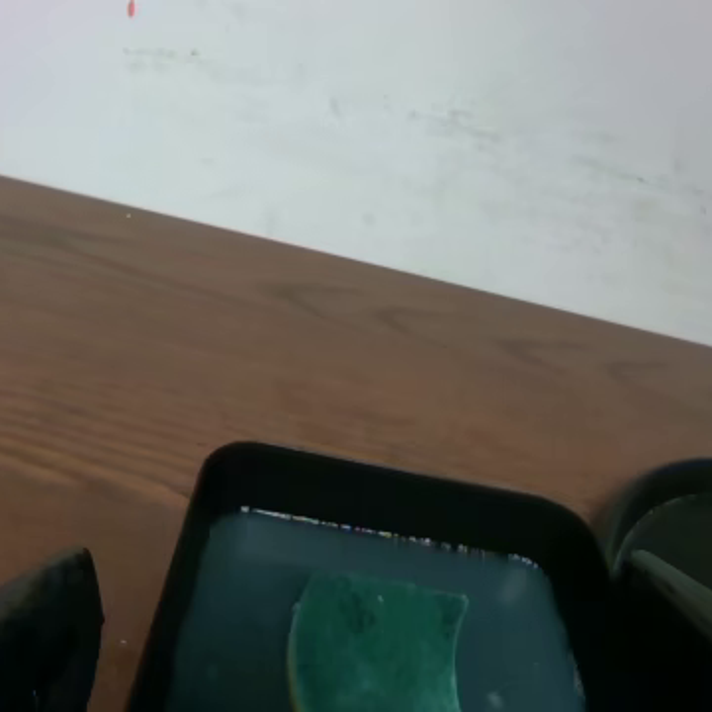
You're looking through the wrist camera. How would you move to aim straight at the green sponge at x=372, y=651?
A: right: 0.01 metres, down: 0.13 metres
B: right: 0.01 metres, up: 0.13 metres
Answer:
A
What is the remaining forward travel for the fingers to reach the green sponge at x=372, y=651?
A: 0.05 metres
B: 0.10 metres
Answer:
B
